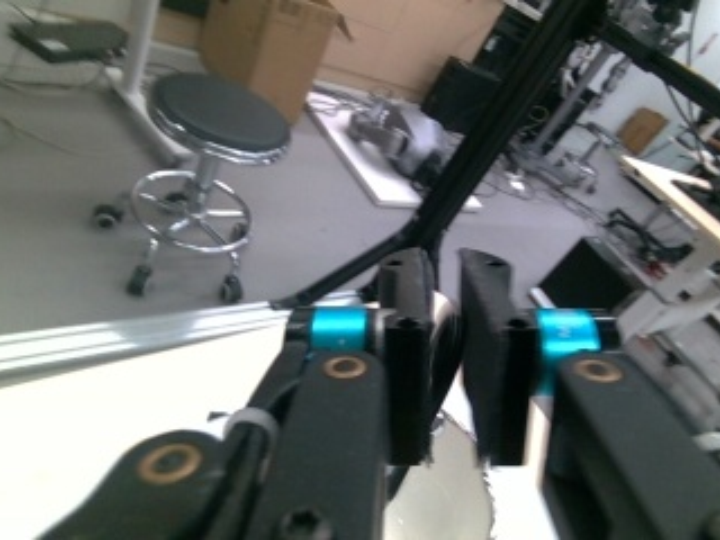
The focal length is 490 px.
Estimate depth: the spot at [500, 408]. In feet, please. Tell me briefly.

Around 0.3 feet.

How far does the camera sit from the black stool at [217, 111] (feet)? Tell me briefly.

3.6 feet or so.

The spot at [511, 167] closer than 4.7 feet to the lens? (Y/N)

N

quick check: the spot at [250, 361] or the spot at [57, 192] closer to cam? Tell me briefly.

That would be the spot at [250, 361].

Quick one: how much further out is the spot at [365, 75] than the spot at [277, 127] (feet)? Tell me briefly.

5.6 feet.

What's the z-distance of the spot at [374, 127] from the camera (feet)? Tell me briefly.

The spot at [374, 127] sits about 7.3 feet away.

